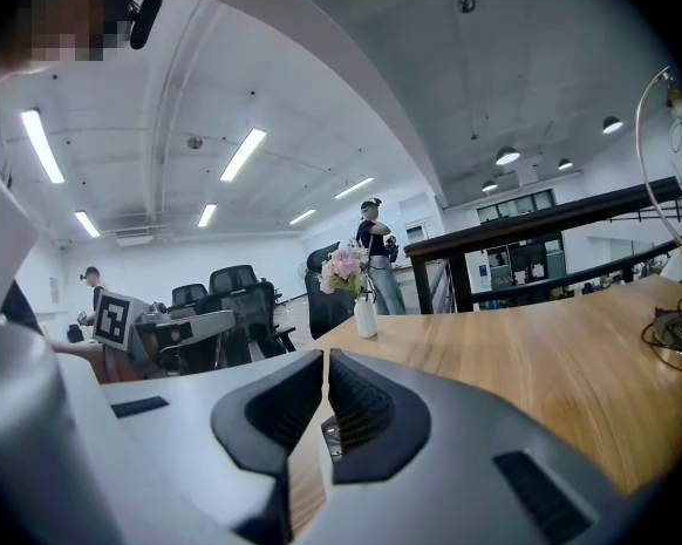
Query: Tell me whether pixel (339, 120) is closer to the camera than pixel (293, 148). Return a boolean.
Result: true
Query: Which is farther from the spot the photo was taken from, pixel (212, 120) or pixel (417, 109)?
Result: pixel (417, 109)
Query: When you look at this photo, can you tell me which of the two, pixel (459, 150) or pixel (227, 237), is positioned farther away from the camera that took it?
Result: pixel (227, 237)
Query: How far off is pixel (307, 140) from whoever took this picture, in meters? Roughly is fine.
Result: 3.1 meters
